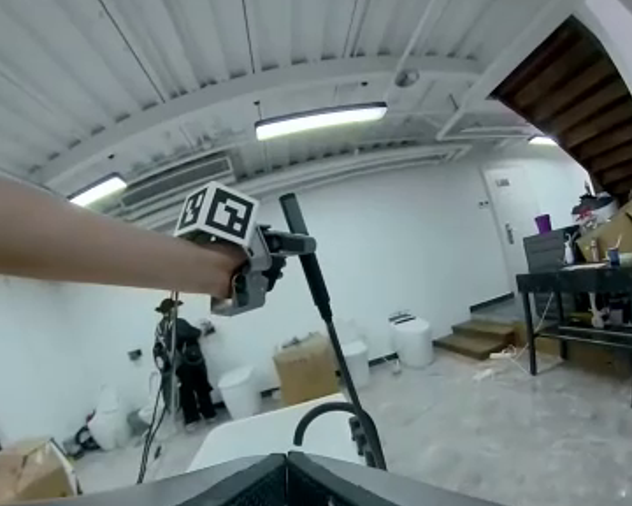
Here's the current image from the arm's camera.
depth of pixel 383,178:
379.7 cm
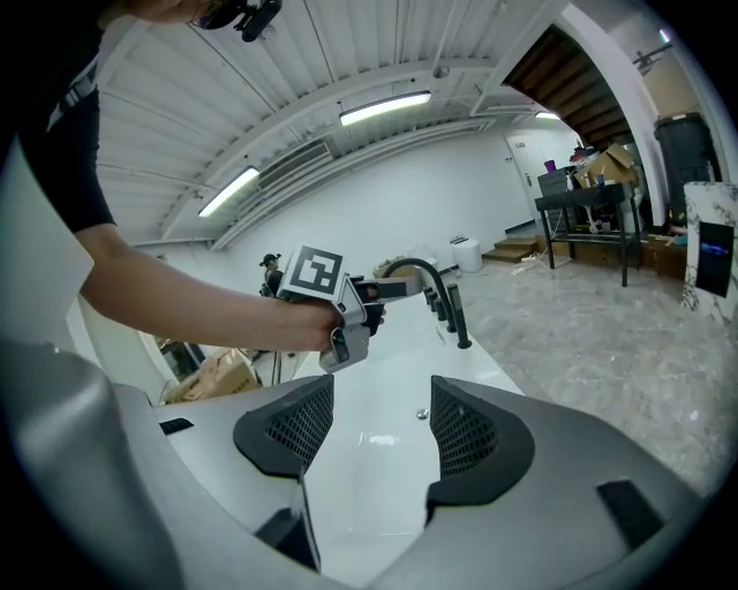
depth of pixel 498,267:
239.7 cm
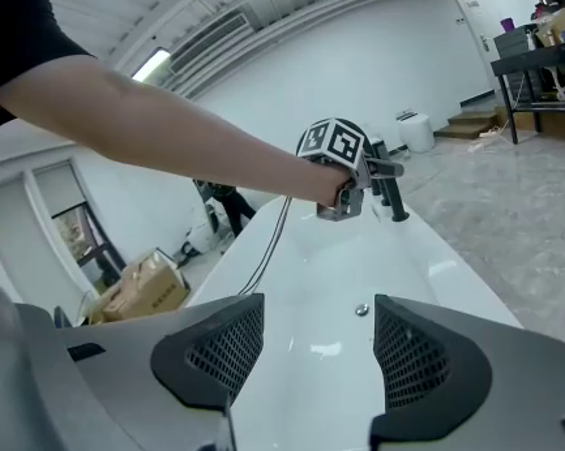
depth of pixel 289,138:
306.7 cm
